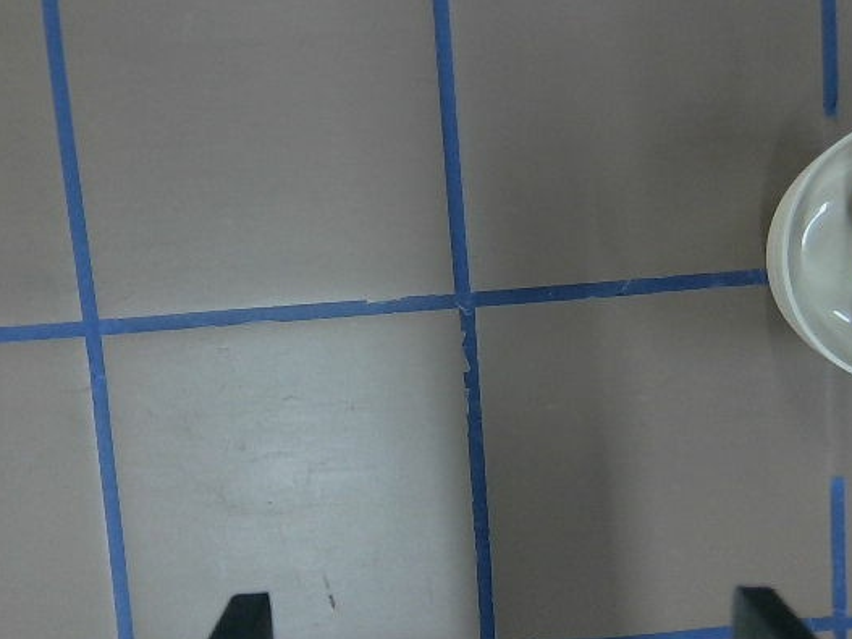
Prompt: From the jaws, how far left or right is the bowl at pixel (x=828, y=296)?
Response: right 23.8 centimetres

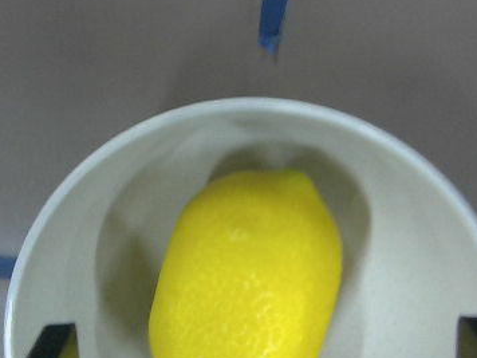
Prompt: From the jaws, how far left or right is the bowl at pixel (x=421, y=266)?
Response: right 5.8 centimetres

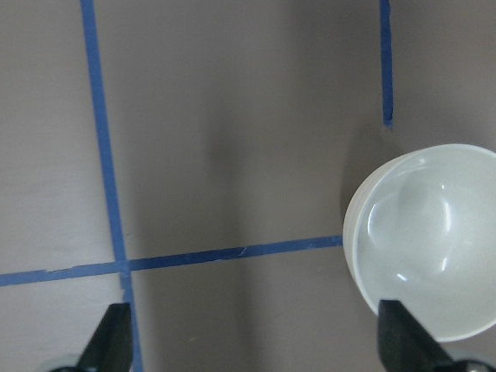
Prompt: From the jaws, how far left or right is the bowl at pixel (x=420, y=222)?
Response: right 16.7 centimetres

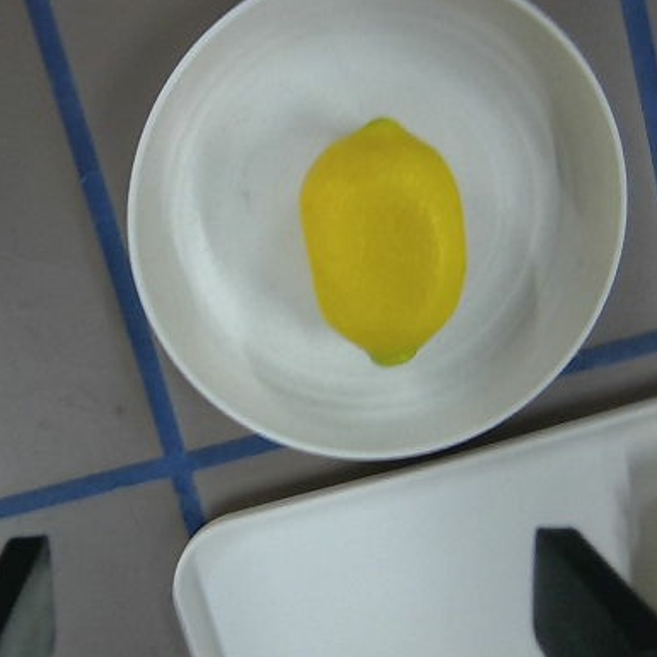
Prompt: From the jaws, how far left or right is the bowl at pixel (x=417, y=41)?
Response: right 6.4 centimetres

